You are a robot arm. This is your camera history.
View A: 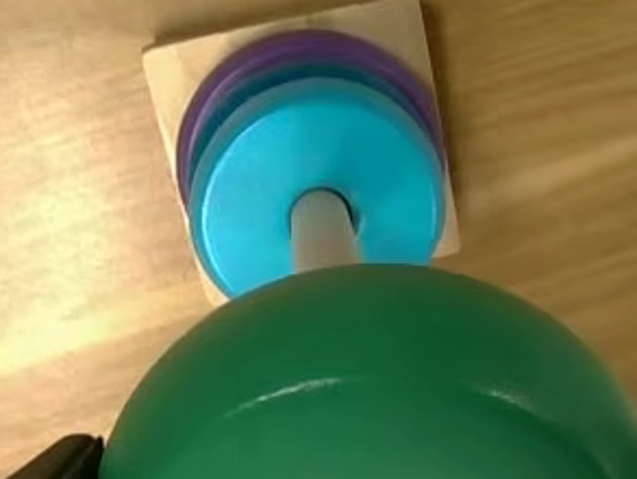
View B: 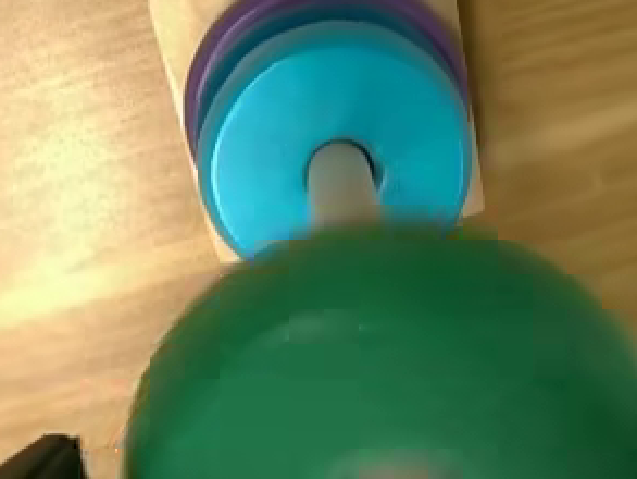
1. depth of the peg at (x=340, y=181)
0.17 m
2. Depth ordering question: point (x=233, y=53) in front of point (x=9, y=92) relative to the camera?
Yes
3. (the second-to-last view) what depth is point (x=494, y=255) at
0.30 m
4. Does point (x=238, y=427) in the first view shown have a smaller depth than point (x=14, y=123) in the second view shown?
Yes
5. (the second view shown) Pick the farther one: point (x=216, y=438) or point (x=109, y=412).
Point (x=109, y=412)
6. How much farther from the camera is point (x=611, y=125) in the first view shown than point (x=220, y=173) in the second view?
0.10 m
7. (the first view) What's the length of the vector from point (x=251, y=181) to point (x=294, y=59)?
0.04 m
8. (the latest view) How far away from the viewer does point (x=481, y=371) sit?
0.08 m
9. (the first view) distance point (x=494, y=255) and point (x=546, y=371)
0.22 m
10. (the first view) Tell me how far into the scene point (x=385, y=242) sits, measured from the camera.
0.21 m
